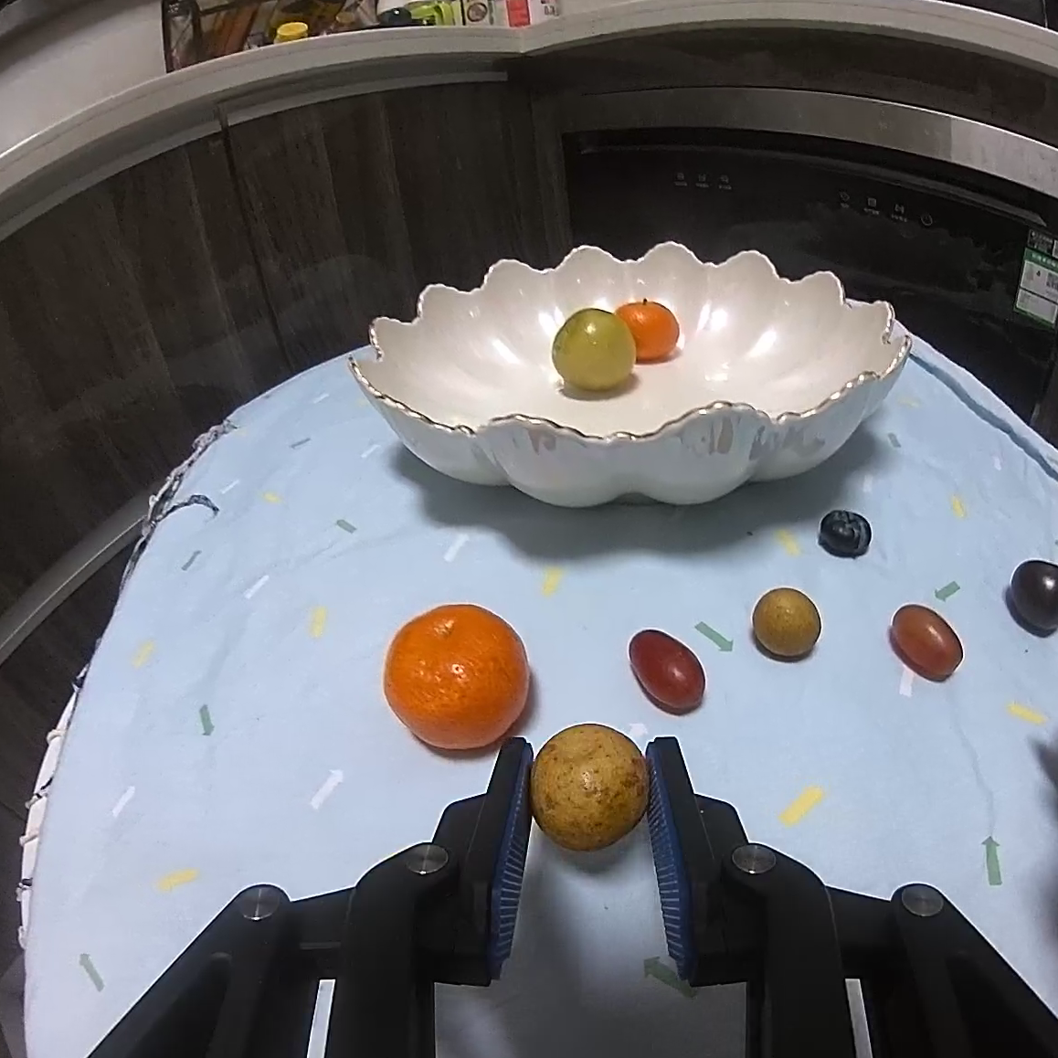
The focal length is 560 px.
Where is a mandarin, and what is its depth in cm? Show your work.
Position in the image: (455, 676)
Edges: (384, 677), (529, 677)
Apparent size = 529 - 384 = 145 px
True size ≈ 4.2 cm
Depth = focal length · true size / apparent size = 560 · 4.2 / 145 = 16.2 cm
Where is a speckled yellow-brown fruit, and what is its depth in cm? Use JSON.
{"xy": [587, 783], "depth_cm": 10.6}
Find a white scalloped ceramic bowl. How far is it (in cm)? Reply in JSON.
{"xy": [775, 371], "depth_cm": 30.9}
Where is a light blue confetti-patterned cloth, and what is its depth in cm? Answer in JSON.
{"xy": [231, 750], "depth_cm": 17.0}
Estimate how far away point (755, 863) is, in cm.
7.4
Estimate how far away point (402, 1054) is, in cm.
4.2
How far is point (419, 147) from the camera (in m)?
0.440
